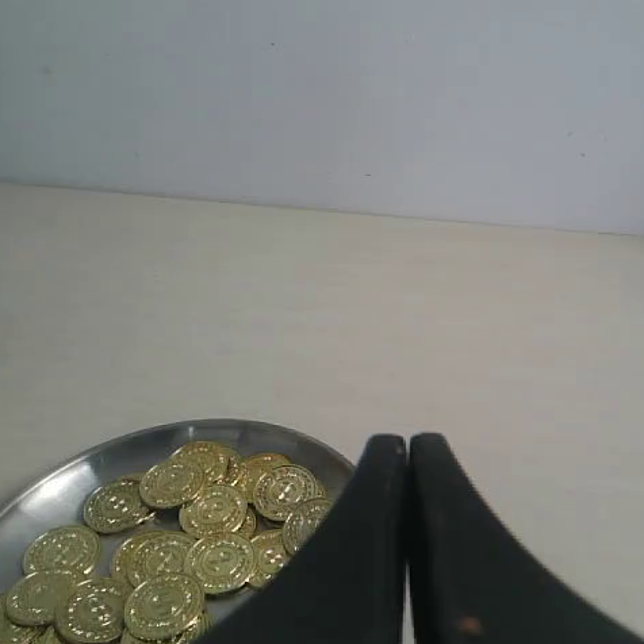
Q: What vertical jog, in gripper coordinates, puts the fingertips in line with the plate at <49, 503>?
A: 156 mm down
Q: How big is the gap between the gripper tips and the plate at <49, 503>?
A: roughly 317 mm
